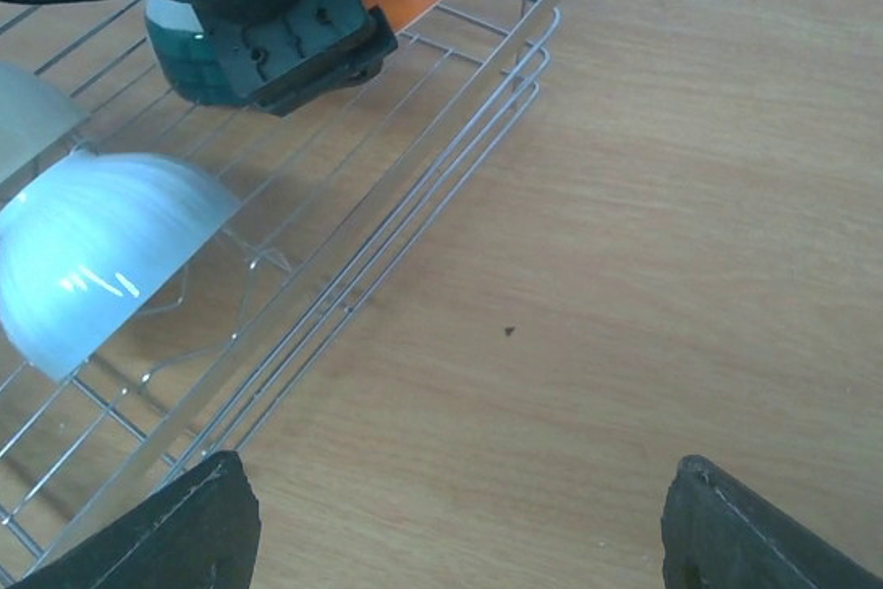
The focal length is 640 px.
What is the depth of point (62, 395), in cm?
34.8
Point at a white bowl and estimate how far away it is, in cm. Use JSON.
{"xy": [96, 235], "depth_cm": 25.0}
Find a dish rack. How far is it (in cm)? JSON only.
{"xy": [340, 180], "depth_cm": 41.2}
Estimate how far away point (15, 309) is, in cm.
24.1
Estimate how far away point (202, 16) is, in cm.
25.8
